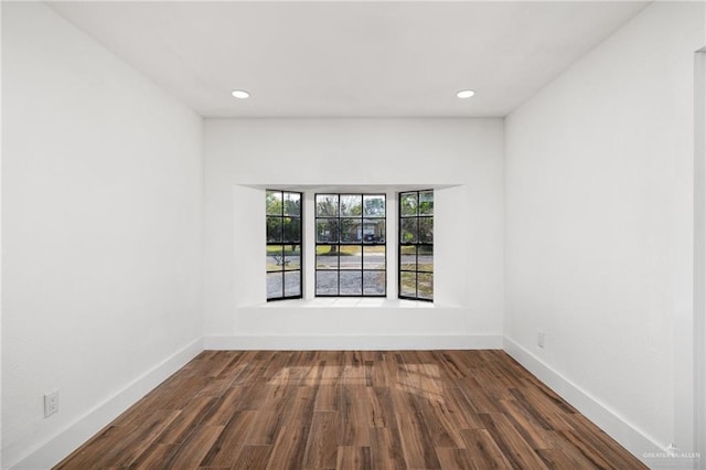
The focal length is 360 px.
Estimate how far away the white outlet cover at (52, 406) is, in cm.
186.5
